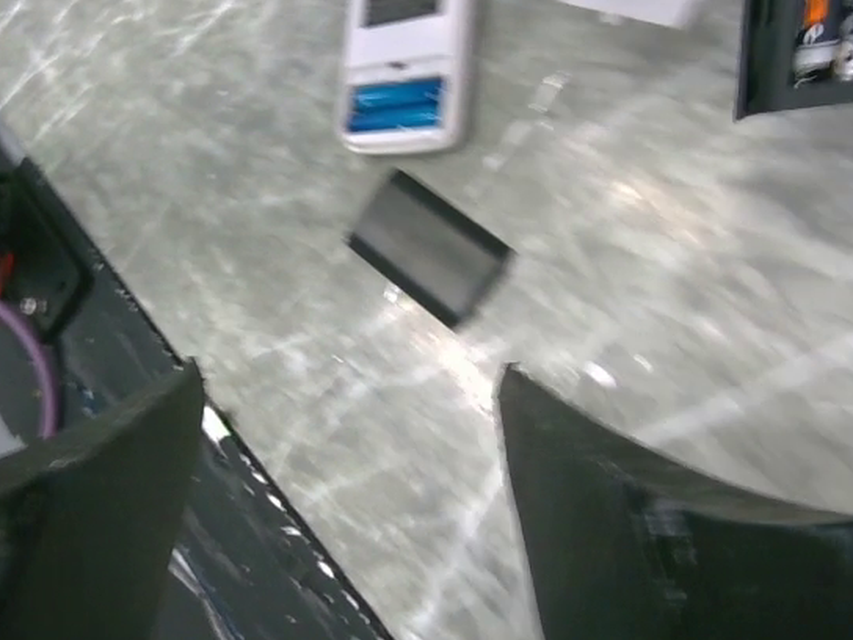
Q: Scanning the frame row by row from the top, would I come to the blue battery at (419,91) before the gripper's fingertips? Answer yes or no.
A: Yes.
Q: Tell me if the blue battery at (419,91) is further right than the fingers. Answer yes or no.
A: yes
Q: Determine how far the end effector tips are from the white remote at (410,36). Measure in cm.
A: Something like 16.5 centimetres.
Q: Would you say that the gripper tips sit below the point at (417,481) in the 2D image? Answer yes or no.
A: No.
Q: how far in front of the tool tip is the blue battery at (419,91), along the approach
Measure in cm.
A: Around 14.6 centimetres to go.
